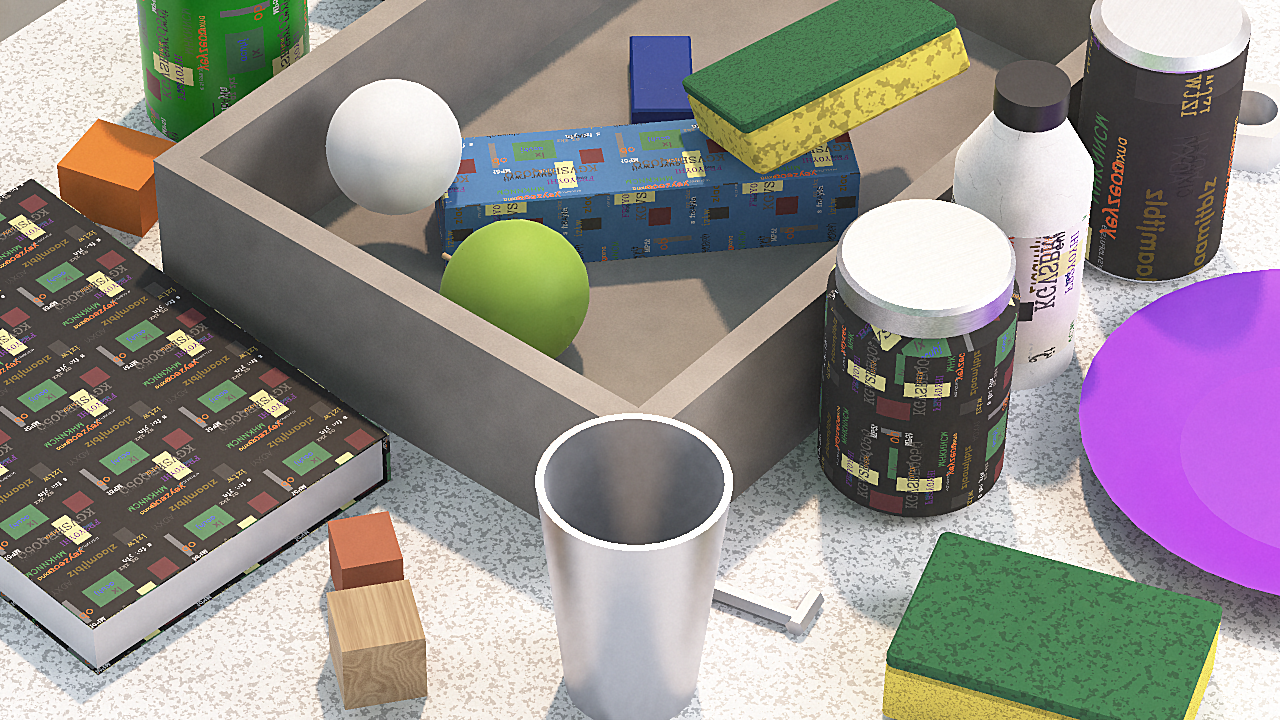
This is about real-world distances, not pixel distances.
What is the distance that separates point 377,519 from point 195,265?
0.170 m

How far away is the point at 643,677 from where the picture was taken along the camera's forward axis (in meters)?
1.490

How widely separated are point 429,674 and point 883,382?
0.682 ft

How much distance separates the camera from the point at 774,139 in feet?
5.422

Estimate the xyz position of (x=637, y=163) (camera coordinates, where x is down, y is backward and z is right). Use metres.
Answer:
(-0.083, -1.697, -0.001)

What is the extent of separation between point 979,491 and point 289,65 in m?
0.370

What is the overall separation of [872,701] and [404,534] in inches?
7.96

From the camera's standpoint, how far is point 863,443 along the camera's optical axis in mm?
1573

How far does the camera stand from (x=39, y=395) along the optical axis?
5.273 feet

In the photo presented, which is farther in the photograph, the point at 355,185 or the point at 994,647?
the point at 355,185

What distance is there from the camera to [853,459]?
5.193 feet

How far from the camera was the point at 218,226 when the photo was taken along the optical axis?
1635mm

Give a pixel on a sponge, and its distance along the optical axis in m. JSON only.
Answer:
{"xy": [824, 77], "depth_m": 1.656}

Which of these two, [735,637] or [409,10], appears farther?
[409,10]

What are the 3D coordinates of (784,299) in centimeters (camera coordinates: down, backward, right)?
(-2.4, -158.2, 5.7)

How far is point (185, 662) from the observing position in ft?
5.038

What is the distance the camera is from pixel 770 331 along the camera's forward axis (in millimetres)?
1568

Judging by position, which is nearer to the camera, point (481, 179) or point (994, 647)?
point (994, 647)
